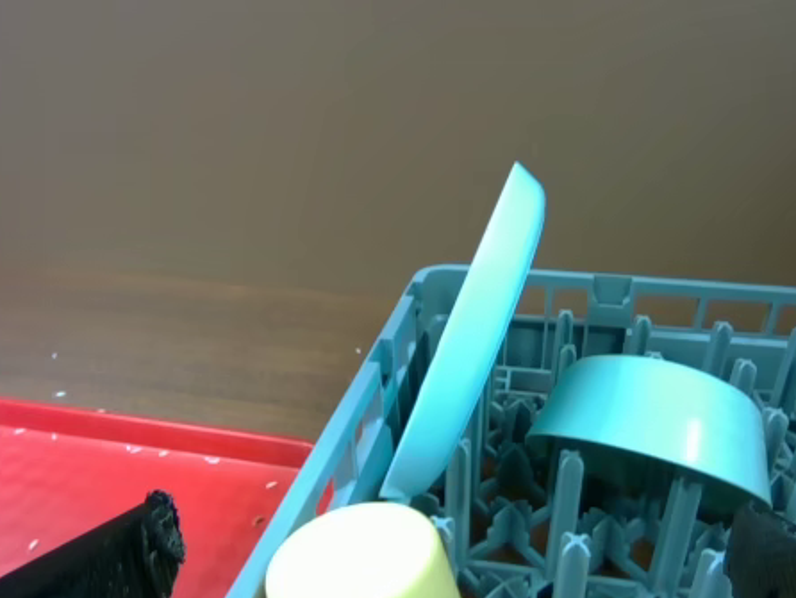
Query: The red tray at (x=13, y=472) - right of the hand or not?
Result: no
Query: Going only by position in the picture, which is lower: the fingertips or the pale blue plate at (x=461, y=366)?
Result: the fingertips
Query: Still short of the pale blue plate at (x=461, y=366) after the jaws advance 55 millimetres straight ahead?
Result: yes
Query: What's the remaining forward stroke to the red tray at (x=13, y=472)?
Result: 22.8 centimetres
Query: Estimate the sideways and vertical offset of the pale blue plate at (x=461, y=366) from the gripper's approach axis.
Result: right 0.2 centimetres; down 3.3 centimetres
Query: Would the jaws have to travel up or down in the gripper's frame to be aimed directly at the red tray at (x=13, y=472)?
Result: down
